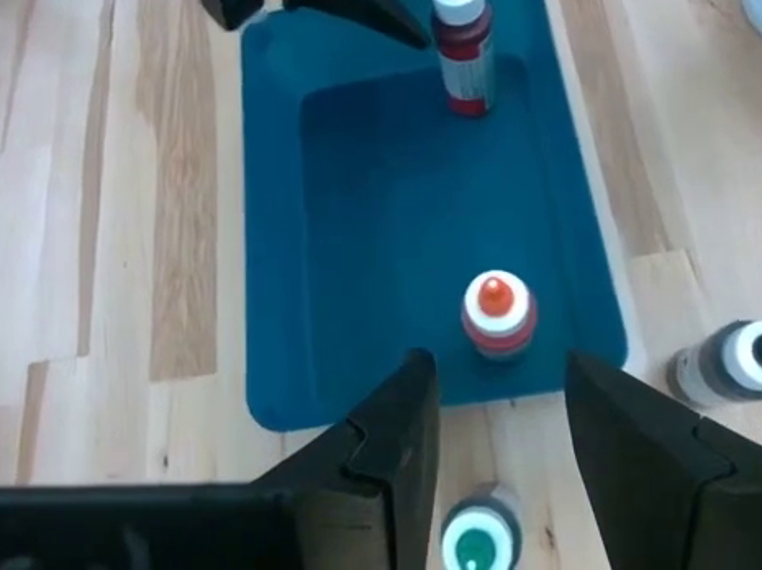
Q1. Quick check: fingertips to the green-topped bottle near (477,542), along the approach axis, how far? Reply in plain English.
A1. Along where the gripper points, the separation between its tips and the green-topped bottle near (477,542) is 5.7 cm.

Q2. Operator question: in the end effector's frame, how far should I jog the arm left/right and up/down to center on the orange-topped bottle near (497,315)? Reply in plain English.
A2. Aligning the claw with the orange-topped bottle near (497,315) in the tool frame takes 0.8 cm right and 3.6 cm down.

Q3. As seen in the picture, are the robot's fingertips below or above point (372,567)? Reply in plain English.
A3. The robot's fingertips appear above point (372,567) in the picture.

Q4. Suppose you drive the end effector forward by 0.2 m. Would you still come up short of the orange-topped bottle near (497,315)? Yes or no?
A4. No.

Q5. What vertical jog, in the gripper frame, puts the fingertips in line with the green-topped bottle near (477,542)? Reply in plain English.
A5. The up/down offset of the green-topped bottle near (477,542) from the tool axis, in the end effector's frame, is 10.9 cm down.

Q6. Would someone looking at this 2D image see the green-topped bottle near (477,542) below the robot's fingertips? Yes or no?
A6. Yes.

